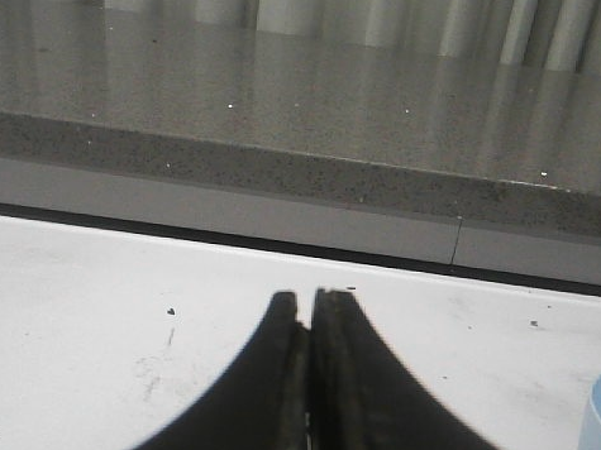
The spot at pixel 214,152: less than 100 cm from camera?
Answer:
Yes.
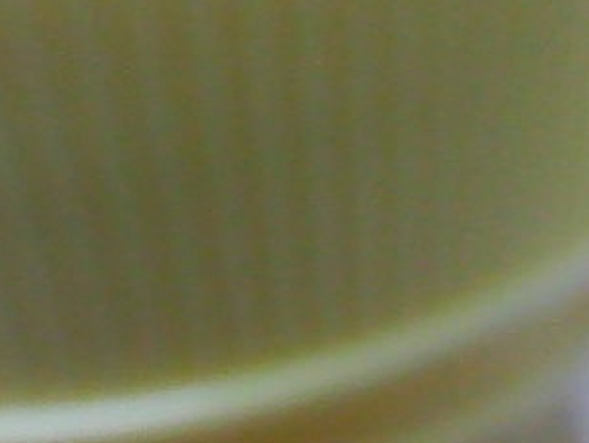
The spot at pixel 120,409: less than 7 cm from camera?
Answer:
No.
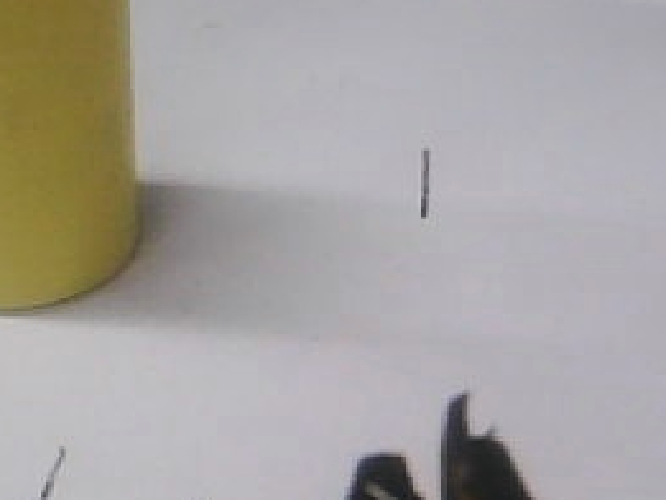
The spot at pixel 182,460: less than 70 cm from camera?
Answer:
Yes.
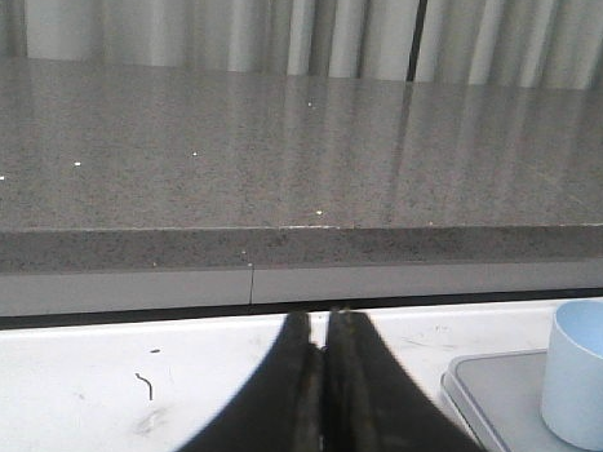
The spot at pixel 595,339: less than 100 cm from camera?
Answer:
Yes.
